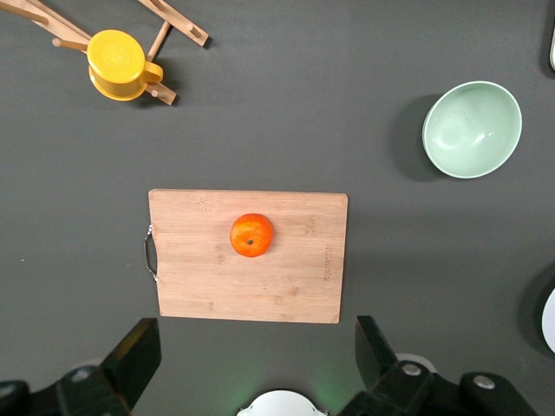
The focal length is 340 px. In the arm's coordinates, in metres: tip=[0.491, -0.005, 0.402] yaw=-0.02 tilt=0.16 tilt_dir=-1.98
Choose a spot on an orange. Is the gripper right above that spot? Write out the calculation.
Orange: at (251, 234)
Spot straight below the gripper: (288, 192)
Offset right in the image ~ -0.055 m
Offset up in the image ~ -0.053 m
Image right, in the arm's axes = (cos(yaw), sin(yaw)) = (cos(-0.02), sin(-0.02)) = (1.000, -0.020)
Image up, in the arm's axes = (-sin(yaw), cos(yaw)) = (0.020, 1.000)
Move = offset right * image right + offset up * image up = -0.055 * (1.000, -0.020) + (-0.053) * (0.020, 1.000) = (-0.056, -0.052) m
Goal = tip + move = (0.491, -0.005) + (-0.056, -0.052) = (0.435, -0.057) m
Distance to move = sqrt((-0.056)**2 + (-0.052)**2) = 0.076 m
Lined up (within 0.02 m)? 0.076 >= 0.02, so no
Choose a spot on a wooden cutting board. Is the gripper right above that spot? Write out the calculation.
Wooden cutting board: at (290, 283)
Spot straight below the gripper: (288, 192)
Offset right in the image ~ -0.001 m
Offset up in the image ~ -0.163 m
Image right, in the arm's axes = (cos(yaw), sin(yaw)) = (cos(-0.02), sin(-0.02)) = (1.000, -0.020)
Image up, in the arm's axes = (-sin(yaw), cos(yaw)) = (0.020, 1.000)
Move = offset right * image right + offset up * image up = -0.001 * (1.000, -0.020) + (-0.163) * (0.020, 1.000) = (-0.004, -0.163) m
Goal = tip + move = (0.491, -0.005) + (-0.004, -0.163) = (0.487, -0.168) m
Distance to move = sqrt((-0.004)**2 + (-0.163)**2) = 0.163 m
Lined up (within 0.02 m)? 0.163 >= 0.02, so no
